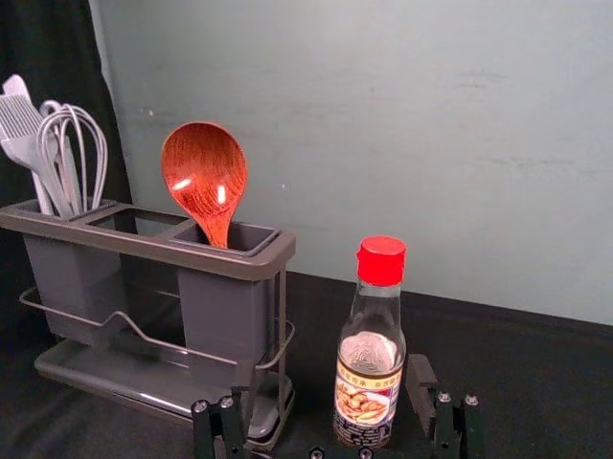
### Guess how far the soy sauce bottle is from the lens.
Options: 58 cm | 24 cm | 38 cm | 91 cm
24 cm

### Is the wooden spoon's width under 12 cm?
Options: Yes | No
Yes

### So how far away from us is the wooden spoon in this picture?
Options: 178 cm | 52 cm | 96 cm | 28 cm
28 cm

